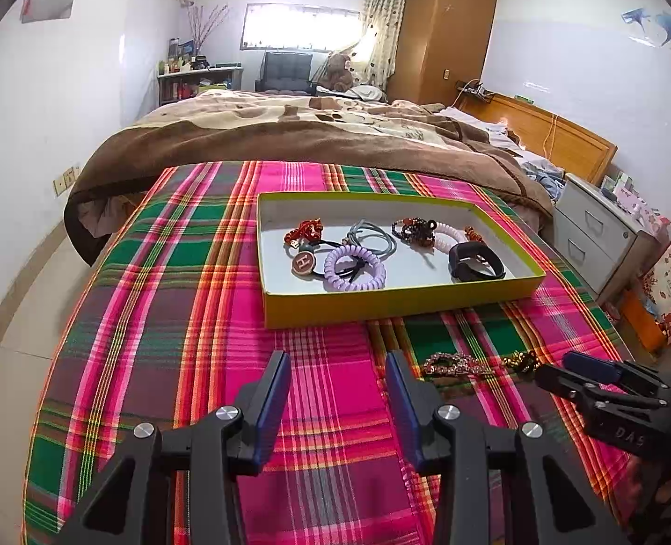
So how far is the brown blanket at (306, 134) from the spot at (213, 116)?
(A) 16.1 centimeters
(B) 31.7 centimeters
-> B
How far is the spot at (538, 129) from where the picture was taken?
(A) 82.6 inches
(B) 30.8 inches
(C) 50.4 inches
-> C
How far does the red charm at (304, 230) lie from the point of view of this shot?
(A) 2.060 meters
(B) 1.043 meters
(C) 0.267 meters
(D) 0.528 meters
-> C
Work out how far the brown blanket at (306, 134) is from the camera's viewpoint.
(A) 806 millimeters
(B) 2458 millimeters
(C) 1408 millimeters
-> A
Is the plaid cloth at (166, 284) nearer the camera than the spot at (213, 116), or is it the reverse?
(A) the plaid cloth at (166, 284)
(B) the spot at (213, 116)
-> A
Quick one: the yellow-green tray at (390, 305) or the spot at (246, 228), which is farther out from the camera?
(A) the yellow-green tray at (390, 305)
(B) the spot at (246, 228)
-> B
